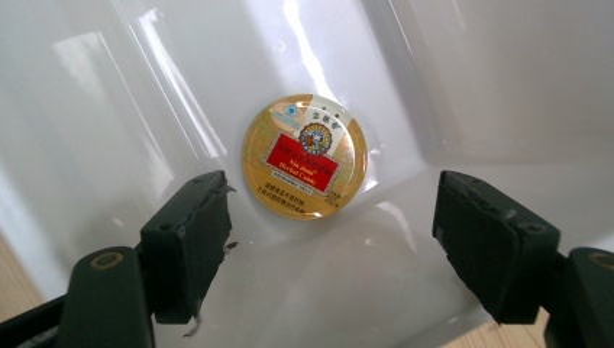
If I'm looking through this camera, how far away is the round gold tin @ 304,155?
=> Looks like 0.174m.
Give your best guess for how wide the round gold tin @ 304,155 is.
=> The round gold tin @ 304,155: about 0.068m.
